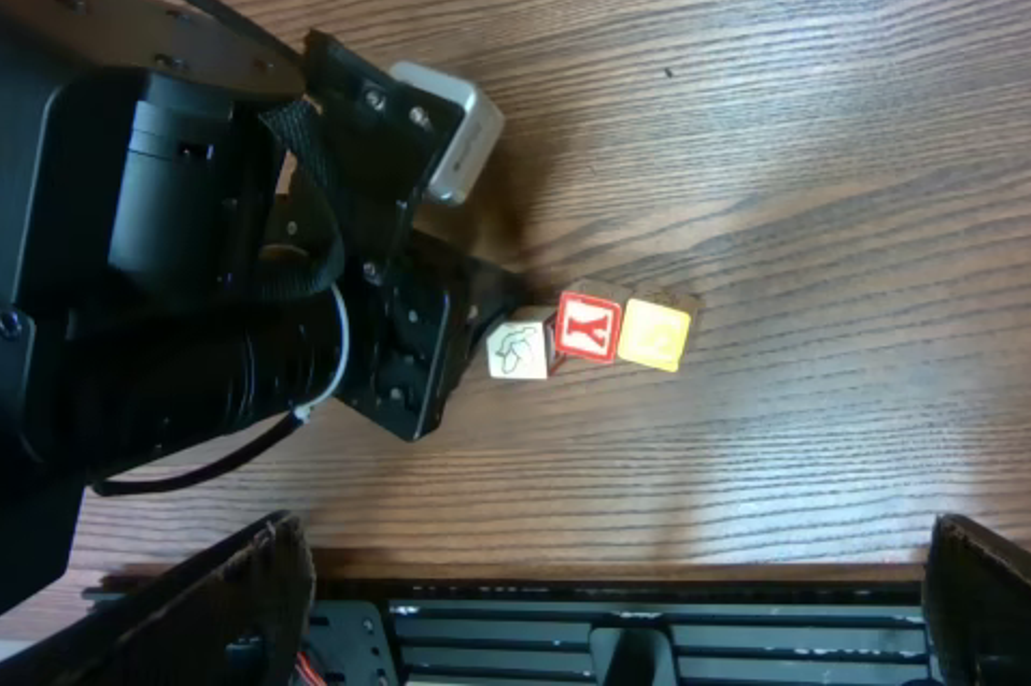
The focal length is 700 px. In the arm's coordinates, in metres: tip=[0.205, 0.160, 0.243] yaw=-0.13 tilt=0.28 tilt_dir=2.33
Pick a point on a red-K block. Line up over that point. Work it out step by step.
Red-K block: pixel (588, 317)
Going straight down, the gripper lands at: (735, 240)
Gap right in the image ≈ -0.062 m
Gap up in the image ≈ -0.031 m
Image right, in the arm's axes = (cos(yaw), sin(yaw)) = (cos(-0.13), sin(-0.13)) = (0.992, -0.130)
Image up, in the arm's axes = (-sin(yaw), cos(yaw)) = (0.130, 0.992)
Move = gap right · image right + gap up · image up = -0.062 · (0.992, -0.130) + (-0.031) · (0.130, 0.992) = (-0.066, -0.023) m
Goal = tip + move = (0.205, 0.160) + (-0.066, -0.023) = (0.139, 0.137) m
Length of the move = √((-0.066)² + (-0.023)²) = 0.070 m
Already lined up (within 0.02 m)? 0.070 ≥ 0.02, so no
